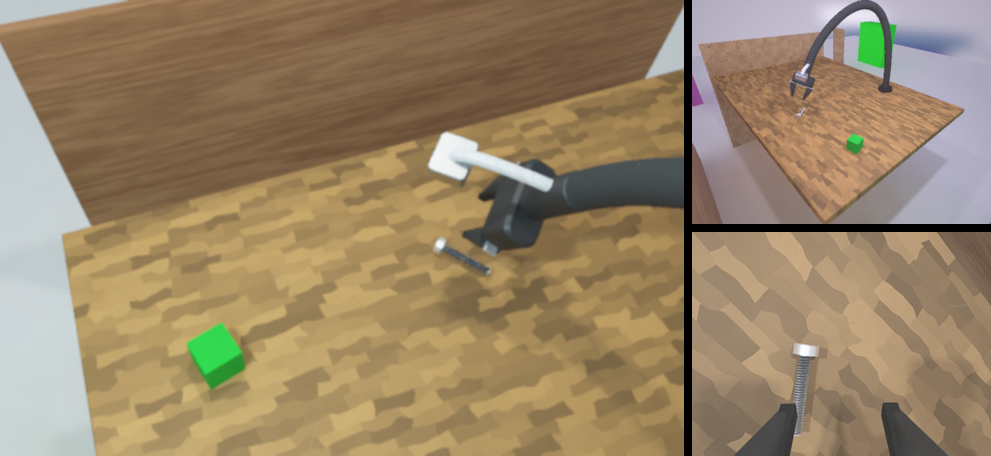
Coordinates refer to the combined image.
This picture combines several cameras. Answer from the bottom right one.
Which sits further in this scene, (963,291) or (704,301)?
(963,291)

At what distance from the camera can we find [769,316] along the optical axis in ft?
0.626

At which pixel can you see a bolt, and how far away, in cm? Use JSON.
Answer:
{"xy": [802, 380], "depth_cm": 18.4}

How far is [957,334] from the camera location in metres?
0.258

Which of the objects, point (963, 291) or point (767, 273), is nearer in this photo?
point (767, 273)

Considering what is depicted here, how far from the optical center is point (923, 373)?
0.243 m

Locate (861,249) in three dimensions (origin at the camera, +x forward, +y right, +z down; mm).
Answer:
(218, 21, -96)

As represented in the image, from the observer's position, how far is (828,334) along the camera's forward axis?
208 millimetres

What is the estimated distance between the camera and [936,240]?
247mm

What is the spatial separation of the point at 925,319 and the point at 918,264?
0.061 meters

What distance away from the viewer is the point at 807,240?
201 mm

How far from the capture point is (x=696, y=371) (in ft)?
0.568

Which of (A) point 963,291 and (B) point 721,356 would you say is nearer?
(B) point 721,356

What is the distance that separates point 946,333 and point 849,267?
13.6 centimetres

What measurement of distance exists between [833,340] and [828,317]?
0.023m

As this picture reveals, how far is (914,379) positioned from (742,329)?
18.4 cm

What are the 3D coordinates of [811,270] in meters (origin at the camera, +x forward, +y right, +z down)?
(0.202, -0.028, -0.070)

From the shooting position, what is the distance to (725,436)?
180 millimetres
